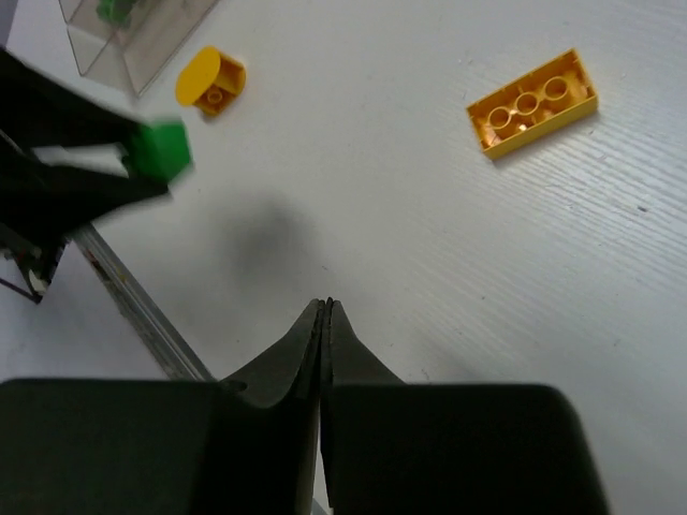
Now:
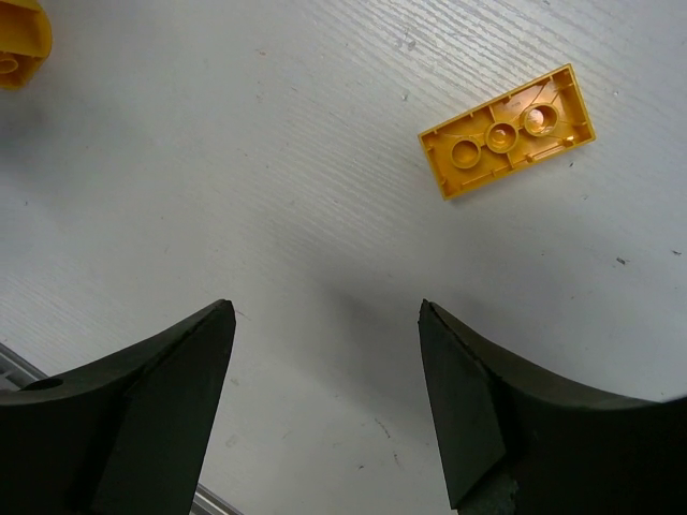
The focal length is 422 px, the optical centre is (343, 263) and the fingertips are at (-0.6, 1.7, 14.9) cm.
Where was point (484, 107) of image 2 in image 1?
[513, 84]
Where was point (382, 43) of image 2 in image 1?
[450, 63]
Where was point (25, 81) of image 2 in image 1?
[221, 109]
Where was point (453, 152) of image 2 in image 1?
[490, 118]
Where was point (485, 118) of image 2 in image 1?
[514, 92]
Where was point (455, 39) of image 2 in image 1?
[500, 55]
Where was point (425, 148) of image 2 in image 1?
[470, 116]
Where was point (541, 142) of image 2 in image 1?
[556, 105]
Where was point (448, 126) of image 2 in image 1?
[486, 99]
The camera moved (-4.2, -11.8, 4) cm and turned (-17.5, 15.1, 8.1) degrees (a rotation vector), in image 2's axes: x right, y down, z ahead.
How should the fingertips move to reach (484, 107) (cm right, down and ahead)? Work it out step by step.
Same point in image 1: (513, 84)
Lens distortion: small
Corrected for the turn = (513, 84) rotated by (17.5, -15.1, -8.1) degrees = (375, -96)
Shift in y = -96 − 107 = -203 px
Pixels from centre = -96 − 263 = -359 px
Depth = (focal length × move down − pixels from centre × move ahead) ÷ shift = (422 × (-11.8) − (-359) × 4) ÷ (-203) = (-4979.6 − (-1436)) ÷ (-203) = -3543.6 ÷ (-203) = 17.5 cm
Right of the camera = (x − centre x) × depth ÷ focal length = (484 − 343) × 17.5 ÷ 422 = 5.8 cm
Down from the camera = (y − centre y) × depth ÷ focal length = (107 − 263) × 17.5 ÷ 422 = -6.5 cm
Offset = (right, down, depth) − fingertips = (5.8, -6.5, 17.5) − (-0.6, 1.7, 14.9) = (6.4, -8.2, 2.6) cm
Is that point where the fingertips would close? no
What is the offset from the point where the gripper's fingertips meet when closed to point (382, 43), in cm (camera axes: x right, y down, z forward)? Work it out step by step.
Same point in image 1: (450, 63)
Lens distortion: small
Corrected for the turn = (450, 63) rotated by (17.5, -15.1, -8.1) degrees = (302, -128)
Shift in y = -128 − 43 = -171 px
Pixels from centre = -128 − 263 = -391 px
Depth = (focal length × move down − pixels from centre × move ahead) ÷ shift = (422 × (-11.8) − (-391) × 4) ÷ (-171) = (-4979.6 − (-1564)) ÷ (-171) = -3415.6 ÷ (-171) = 20.0 cm
Right of the camera ≈ 1.9 cm
Down from the camera ≈ -10.6 cm
Offset = (right, down, depth) − fingertips = (1.9, -10.6, 20.0) − (-0.6, 1.7, 14.9) = (2.5, -12.3, 5.1) cm
Is that point where the fingertips would close? no
